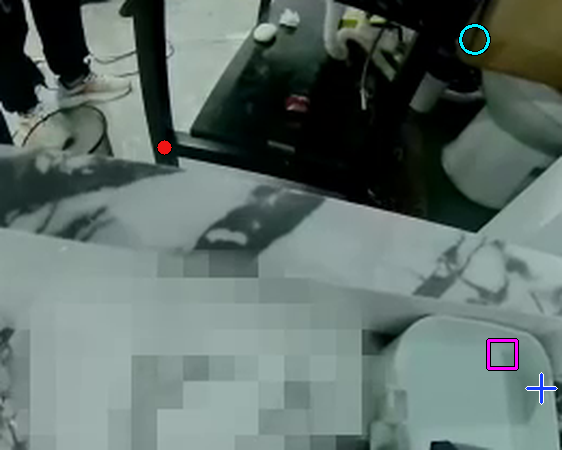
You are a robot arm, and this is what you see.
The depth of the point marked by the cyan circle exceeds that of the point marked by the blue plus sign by 0.32 m.
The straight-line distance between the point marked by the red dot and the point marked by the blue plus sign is 0.78 m.
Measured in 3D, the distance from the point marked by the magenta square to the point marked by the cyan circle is 0.49 m.
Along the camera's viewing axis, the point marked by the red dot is 0.75 m out.
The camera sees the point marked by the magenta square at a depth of 0.10 m.
